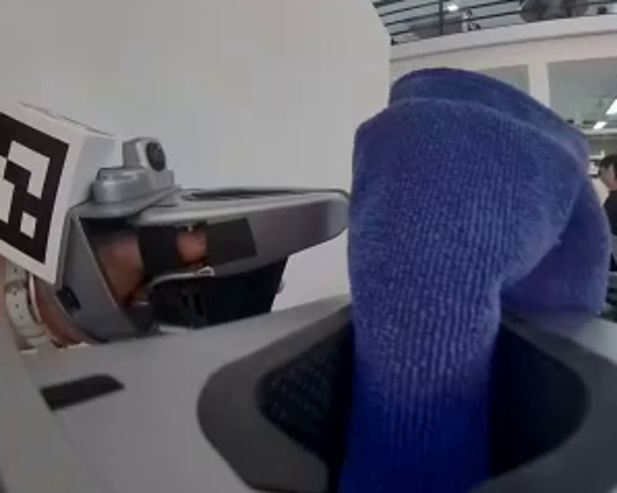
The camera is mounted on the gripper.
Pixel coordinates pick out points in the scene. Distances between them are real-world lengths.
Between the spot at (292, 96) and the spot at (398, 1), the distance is 3.794 meters.
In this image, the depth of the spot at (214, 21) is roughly 0.871 meters.
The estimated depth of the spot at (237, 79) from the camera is 0.995 meters.
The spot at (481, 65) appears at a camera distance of 2.710 meters.
